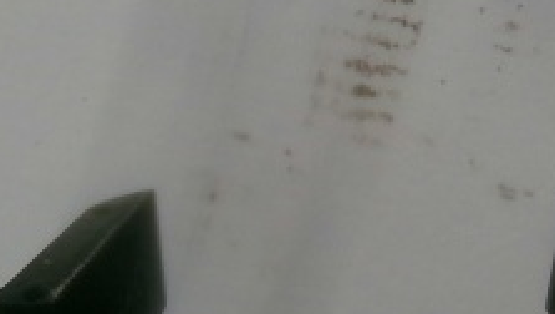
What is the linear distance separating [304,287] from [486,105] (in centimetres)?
11.9

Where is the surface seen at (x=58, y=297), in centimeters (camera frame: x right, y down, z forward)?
(-2.8, 1.8, 6.8)

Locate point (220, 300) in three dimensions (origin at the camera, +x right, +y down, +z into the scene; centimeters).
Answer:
(-2.7, 6.9, 25.6)

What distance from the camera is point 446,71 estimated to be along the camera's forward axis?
0.812ft

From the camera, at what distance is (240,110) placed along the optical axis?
258 millimetres

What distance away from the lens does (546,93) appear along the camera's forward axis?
9.51 inches

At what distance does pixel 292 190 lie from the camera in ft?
0.83

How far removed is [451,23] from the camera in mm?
248

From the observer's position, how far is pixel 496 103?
24.4 centimetres

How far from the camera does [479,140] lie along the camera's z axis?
24.4cm

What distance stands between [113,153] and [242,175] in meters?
0.06

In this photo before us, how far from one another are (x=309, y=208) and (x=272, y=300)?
4.7cm

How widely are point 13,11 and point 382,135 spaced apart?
0.19 metres

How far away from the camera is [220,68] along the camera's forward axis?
260mm

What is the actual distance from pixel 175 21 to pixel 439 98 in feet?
0.42

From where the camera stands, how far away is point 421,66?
0.25 meters

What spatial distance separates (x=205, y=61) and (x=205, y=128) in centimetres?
3.1

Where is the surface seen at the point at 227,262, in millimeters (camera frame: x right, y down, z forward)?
(-24, 51, 256)
